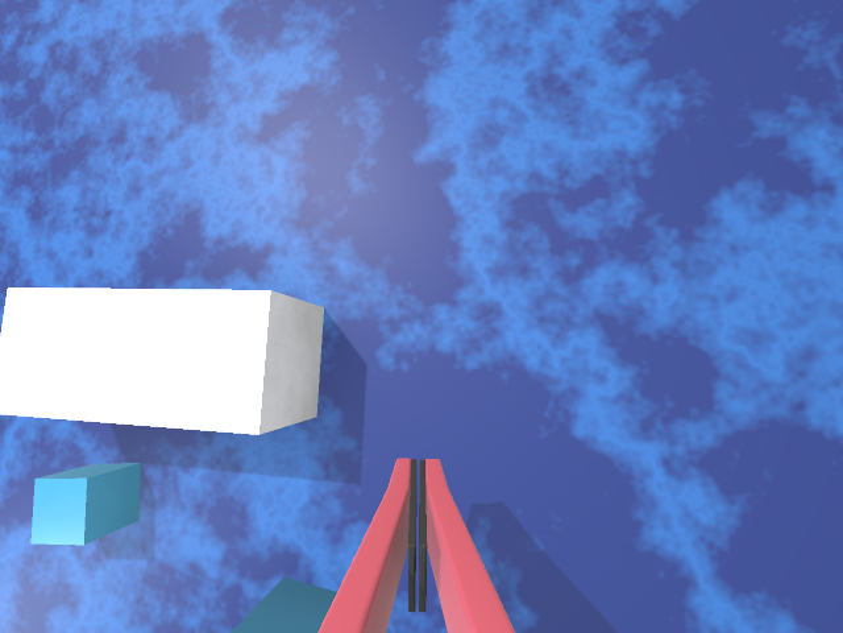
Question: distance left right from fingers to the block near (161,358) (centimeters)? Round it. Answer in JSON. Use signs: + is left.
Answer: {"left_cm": 11}

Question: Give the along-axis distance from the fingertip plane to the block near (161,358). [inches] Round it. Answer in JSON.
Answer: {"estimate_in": 1}

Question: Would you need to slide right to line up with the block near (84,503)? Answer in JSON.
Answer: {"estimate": false}

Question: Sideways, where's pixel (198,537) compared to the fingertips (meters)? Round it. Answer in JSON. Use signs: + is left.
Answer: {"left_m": 0.12}

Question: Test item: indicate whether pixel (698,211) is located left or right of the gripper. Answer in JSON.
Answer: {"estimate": "right"}

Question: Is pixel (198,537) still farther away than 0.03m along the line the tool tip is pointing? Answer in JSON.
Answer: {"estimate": true}

